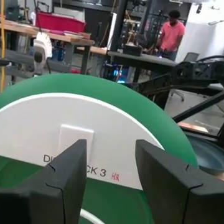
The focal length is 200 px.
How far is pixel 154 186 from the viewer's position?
8.2 centimetres

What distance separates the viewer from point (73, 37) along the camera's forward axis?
6.602 ft

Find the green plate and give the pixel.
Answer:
[154, 124]

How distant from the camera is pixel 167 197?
0.072m

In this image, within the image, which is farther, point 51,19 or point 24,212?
point 51,19

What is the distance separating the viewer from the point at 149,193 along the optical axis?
88 millimetres

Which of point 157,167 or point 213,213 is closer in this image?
point 213,213

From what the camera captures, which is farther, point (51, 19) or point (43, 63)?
point (51, 19)

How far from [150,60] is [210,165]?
2.470 feet

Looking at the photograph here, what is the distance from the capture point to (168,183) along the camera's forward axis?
72mm

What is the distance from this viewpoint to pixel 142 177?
0.095m

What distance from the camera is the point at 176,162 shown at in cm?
7.8

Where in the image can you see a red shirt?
[171,34]

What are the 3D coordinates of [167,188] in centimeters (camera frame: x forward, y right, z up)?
(7.3, 1.9, -2.7)

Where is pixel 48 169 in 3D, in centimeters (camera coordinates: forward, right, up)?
(6.8, -2.2, -2.0)

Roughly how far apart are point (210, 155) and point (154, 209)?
0.631m

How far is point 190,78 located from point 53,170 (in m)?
0.442

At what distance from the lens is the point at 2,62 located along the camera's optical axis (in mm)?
991

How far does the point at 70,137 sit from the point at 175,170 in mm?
86
